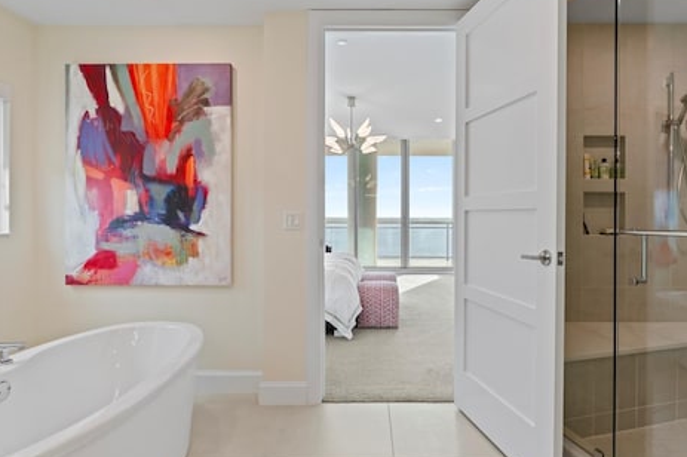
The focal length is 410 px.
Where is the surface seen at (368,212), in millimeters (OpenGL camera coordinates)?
(517, 310, -7937)

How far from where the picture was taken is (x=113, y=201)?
2.82 m

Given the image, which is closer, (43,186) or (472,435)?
(472,435)

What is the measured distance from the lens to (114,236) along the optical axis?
283 centimetres

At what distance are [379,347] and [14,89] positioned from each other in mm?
3215

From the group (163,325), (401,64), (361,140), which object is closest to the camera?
(163,325)

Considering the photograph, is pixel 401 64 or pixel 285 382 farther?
pixel 401 64

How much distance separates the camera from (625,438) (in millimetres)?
1764

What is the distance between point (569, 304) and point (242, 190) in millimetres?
2121

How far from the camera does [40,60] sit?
2.87 metres

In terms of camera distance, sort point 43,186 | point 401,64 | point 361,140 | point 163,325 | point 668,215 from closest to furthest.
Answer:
point 668,215 < point 163,325 < point 43,186 < point 401,64 < point 361,140

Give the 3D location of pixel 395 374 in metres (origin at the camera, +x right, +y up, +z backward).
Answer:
(0.39, -1.08, -3.02)

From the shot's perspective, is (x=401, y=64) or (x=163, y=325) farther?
(x=401, y=64)

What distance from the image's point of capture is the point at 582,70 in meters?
2.19

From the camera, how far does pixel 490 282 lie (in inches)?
82.1

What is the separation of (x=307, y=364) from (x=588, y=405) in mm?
1559

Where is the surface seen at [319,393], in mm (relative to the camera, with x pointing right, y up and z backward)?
(-139, -1036, -2603)

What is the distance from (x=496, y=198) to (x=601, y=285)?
2.49 ft

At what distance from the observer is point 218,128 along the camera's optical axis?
9.07 ft

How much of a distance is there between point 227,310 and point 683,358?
2600 millimetres

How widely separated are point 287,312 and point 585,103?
2.13 m

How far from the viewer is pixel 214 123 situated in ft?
9.06

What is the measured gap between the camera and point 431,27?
8.09 ft
